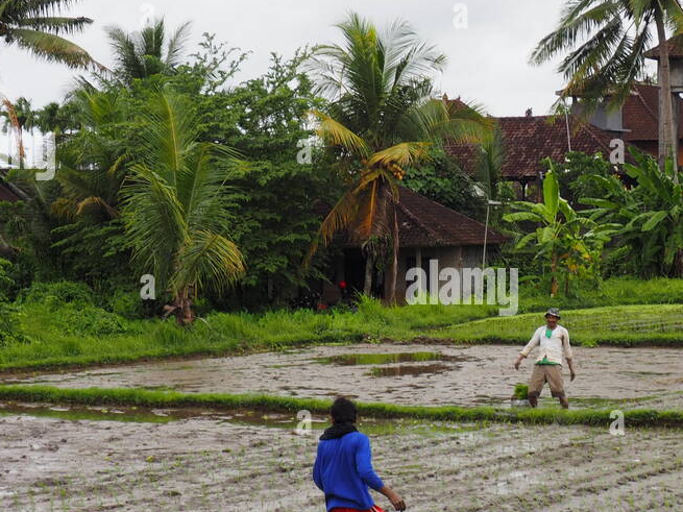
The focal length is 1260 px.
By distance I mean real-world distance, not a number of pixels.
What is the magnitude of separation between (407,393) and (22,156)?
2826 centimetres

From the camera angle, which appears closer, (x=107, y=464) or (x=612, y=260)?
(x=107, y=464)

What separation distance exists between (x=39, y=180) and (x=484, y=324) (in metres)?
13.3

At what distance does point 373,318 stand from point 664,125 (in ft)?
45.5

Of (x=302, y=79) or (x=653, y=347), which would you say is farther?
(x=302, y=79)

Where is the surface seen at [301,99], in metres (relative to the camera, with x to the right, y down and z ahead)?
(-0.96, -3.87, 31.91)

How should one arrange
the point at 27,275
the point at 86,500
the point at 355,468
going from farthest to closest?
the point at 27,275
the point at 86,500
the point at 355,468

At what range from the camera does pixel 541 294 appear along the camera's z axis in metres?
34.4

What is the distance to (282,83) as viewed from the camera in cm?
3285

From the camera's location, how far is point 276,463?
1207 cm

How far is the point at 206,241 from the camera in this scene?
25.5m

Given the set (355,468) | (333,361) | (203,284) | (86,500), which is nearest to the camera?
(355,468)

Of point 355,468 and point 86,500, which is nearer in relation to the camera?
point 355,468

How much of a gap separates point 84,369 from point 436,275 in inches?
596

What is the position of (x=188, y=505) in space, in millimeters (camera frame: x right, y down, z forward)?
(-1218, 1984, 10110)

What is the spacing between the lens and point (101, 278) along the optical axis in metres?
33.3

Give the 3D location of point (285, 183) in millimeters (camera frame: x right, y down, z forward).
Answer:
(-1379, -1801, 31845)

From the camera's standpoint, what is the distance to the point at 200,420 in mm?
15440

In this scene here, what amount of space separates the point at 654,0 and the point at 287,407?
2503 centimetres

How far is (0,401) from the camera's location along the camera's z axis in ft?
58.1

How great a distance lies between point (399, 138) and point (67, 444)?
18977 millimetres

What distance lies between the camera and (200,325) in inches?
1032

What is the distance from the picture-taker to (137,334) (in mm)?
26308
